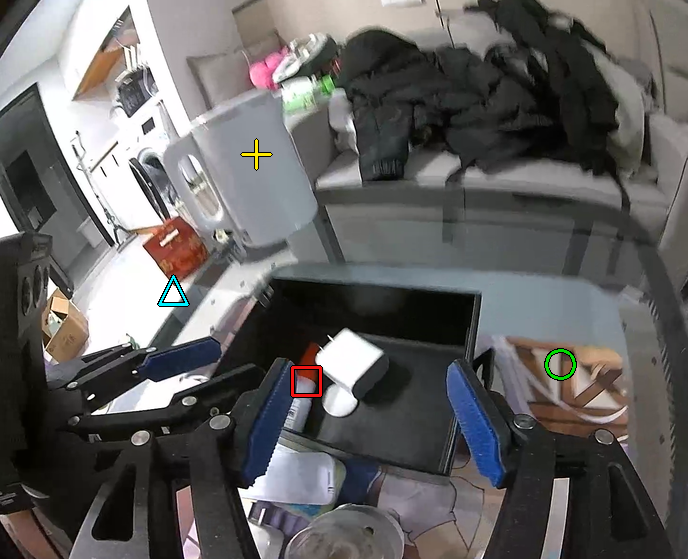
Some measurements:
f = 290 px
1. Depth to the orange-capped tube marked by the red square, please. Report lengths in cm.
23.3
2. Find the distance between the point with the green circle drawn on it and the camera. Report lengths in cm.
18.6
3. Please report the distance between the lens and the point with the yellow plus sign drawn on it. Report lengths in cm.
36.9
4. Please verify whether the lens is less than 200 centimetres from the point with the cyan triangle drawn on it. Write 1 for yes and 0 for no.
1
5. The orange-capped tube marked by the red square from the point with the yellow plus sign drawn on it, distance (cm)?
30.5
